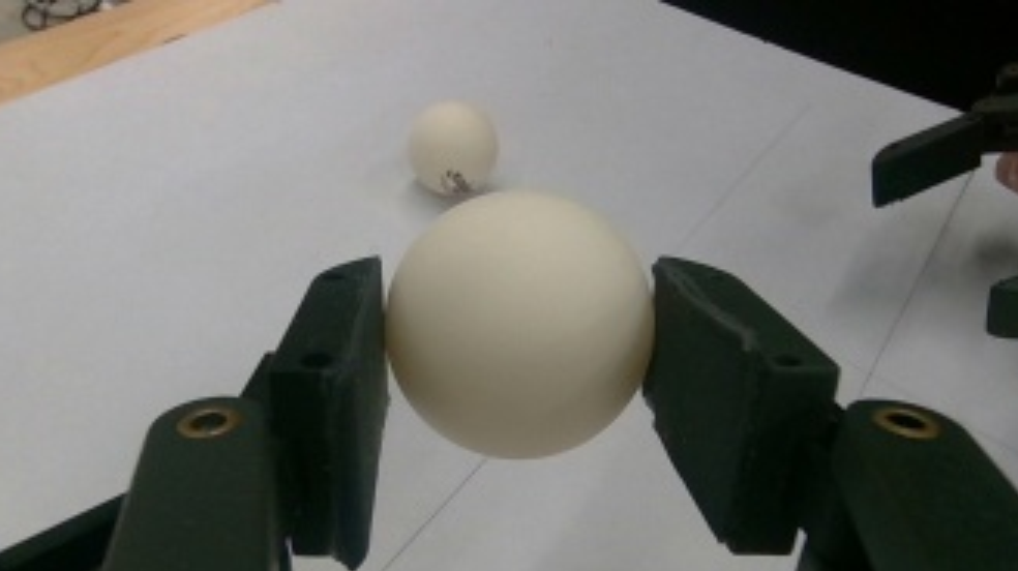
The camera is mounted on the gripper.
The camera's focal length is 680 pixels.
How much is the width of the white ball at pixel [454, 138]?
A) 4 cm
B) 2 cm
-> A
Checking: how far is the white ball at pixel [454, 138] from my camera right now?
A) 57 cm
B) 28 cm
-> B
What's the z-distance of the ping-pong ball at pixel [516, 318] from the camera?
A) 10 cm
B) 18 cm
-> A
